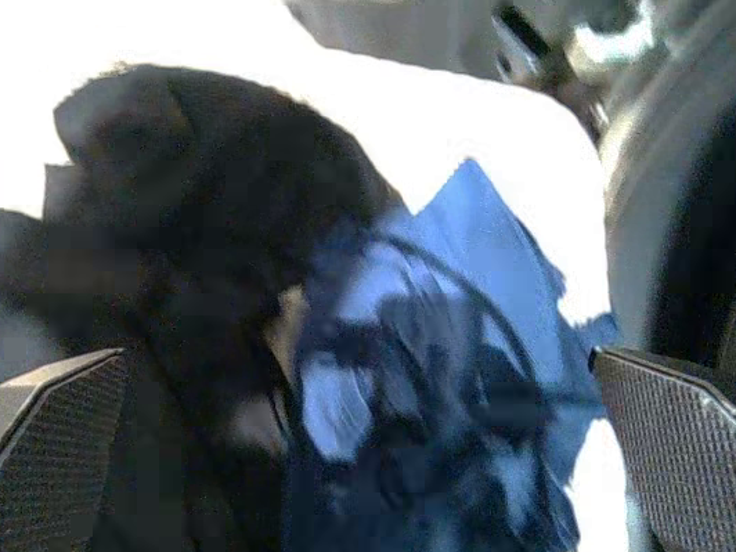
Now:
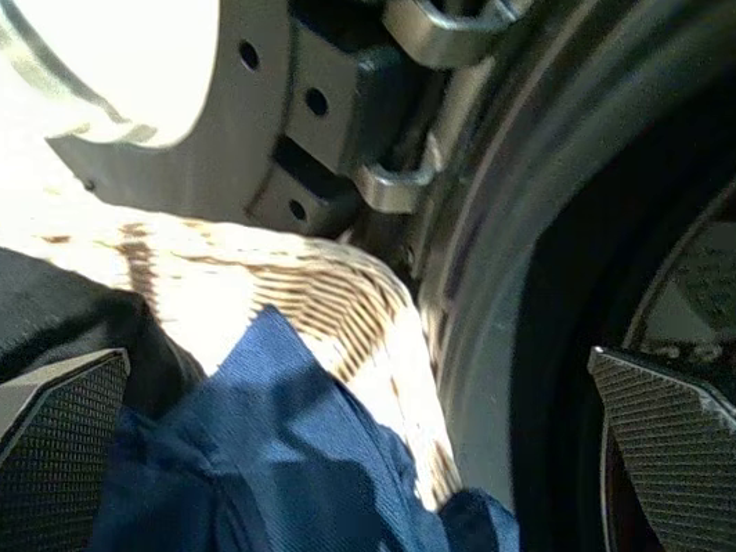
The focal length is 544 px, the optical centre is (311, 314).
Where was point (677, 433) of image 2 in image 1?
on the gripper
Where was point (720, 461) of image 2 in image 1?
on the gripper
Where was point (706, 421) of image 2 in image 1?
on the gripper
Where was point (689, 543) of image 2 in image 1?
on the gripper
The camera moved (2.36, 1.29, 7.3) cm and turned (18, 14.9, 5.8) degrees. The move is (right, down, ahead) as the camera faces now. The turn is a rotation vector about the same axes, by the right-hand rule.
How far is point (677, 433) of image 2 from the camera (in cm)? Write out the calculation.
In image 1: it moves with the camera, so can't triangulate
Depth ≈ 8.2 cm
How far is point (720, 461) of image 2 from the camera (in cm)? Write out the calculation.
In image 1: it moves with the camera, so can't triangulate
Depth ≈ 7.4 cm
